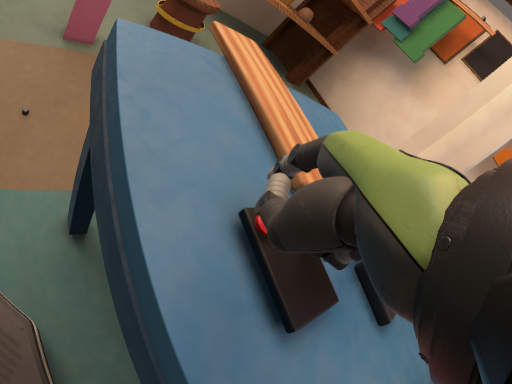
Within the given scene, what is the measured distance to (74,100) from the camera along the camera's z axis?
3.422 ft

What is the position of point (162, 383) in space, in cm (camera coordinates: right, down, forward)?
(-8.5, 17.5, 18.6)

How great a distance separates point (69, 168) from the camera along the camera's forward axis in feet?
2.904

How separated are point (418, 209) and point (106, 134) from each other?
0.335 m

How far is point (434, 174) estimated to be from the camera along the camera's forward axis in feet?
0.200

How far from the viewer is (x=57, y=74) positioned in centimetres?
102.6

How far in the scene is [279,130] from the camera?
0.430 meters

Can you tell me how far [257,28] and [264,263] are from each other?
5.106 meters

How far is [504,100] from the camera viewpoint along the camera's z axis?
3.153 ft

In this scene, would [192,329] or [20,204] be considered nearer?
[192,329]

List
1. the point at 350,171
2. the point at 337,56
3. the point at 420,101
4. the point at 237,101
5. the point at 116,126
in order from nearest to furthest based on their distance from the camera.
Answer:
the point at 350,171 < the point at 116,126 < the point at 237,101 < the point at 420,101 < the point at 337,56

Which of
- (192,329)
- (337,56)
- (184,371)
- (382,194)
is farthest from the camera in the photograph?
(337,56)

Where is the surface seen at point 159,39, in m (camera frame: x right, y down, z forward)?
(-0.173, -0.274, 0.397)

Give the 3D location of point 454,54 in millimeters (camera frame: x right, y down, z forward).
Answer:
(2683, -1858, 2506)

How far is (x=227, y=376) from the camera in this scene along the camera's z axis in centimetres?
18.3

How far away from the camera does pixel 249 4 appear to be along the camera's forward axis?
374.4cm

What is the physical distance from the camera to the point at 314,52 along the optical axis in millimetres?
3181

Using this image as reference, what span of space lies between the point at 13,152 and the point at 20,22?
3.624ft

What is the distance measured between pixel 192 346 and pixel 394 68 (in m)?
4.113

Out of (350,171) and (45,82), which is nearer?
(350,171)

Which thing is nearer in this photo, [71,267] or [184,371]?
[184,371]

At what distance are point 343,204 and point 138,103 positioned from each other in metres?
0.285

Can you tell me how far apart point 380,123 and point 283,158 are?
376.3 cm
